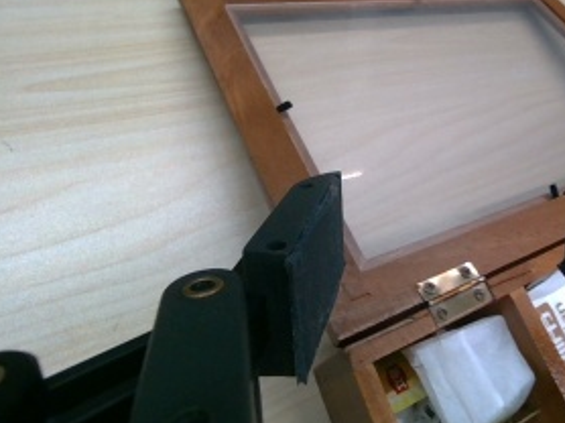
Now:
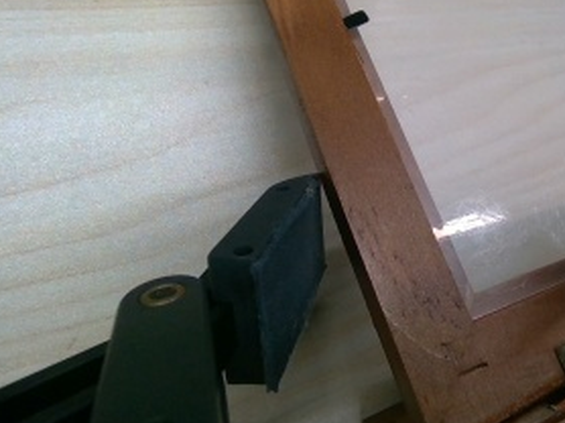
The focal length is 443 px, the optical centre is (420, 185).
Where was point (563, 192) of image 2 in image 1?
[459, 206]
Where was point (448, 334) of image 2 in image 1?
[345, 279]
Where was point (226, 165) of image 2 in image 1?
[208, 209]
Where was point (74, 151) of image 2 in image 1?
[109, 209]
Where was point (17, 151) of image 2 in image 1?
[75, 212]
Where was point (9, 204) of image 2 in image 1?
[72, 244]
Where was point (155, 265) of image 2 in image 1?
[165, 275]
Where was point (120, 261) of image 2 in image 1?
[143, 274]
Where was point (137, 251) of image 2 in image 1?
[153, 267]
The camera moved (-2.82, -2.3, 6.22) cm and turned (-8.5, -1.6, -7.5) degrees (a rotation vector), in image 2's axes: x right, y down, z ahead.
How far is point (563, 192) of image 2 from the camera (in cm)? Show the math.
In image 1: (459, 206)
Lens distortion: small
Corrected for the turn = (459, 206) rotated by (8.5, 1.6, 7.5) degrees = (473, 146)
Shift in x = 473 - 563 = -90 px
Pixels from centre = 473 - 420 = 53 px
Depth = (focal length · move right - pixels from centre · move ahead) / shift = (443 · (-2.82) - 53 · 6.22) / (-90) = (-1249.26 - 329.66) / (-90) = -1578.92 / (-90) = 17.5 cm
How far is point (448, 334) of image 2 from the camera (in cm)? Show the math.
In image 1: (345, 279)
Lens distortion: small
Corrected for the turn = (345, 279) rotated by (8.5, 1.6, 7.5) degrees = (352, 202)
Shift in y = 202 - 334 = -132 px
Pixels from centre = 202 - 185 = 17 px
Depth = (focal length · move down - pixels from centre · move ahead) / shift = (443 · (-2.3) - 17 · 6.22) / (-132) = (-1018.9 - 105.74) / (-132) = -1124.64 / (-132) = 8.5 cm
